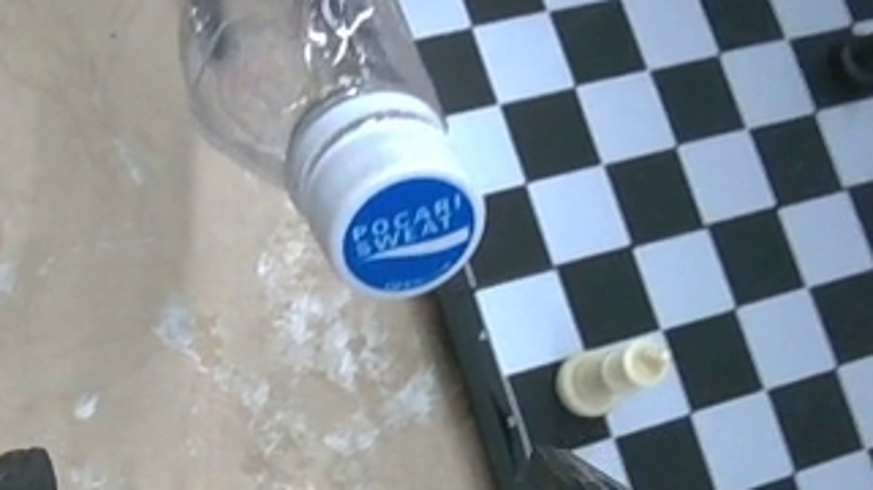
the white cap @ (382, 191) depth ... 18 centimetres.
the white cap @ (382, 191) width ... 3 centimetres.
